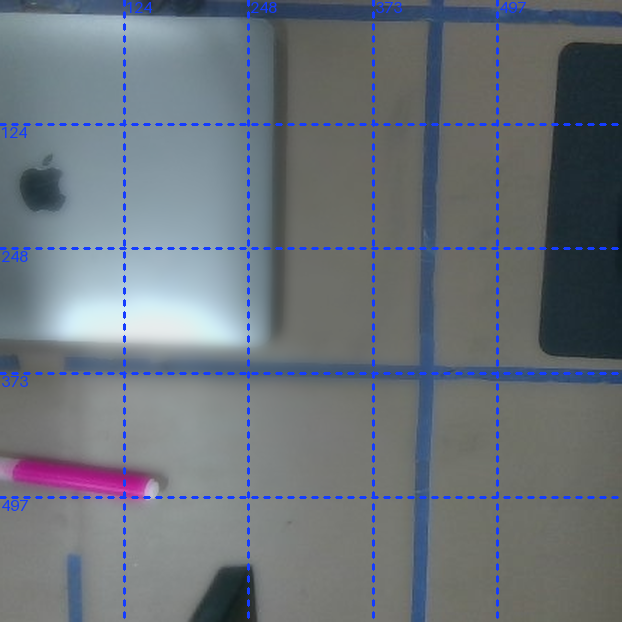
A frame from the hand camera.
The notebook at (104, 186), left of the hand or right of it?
left
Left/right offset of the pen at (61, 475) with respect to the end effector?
left 0.248 m
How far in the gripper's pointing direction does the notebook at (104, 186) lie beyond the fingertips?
0.293 m
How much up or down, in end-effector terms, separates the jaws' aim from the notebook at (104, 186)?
up 0.128 m
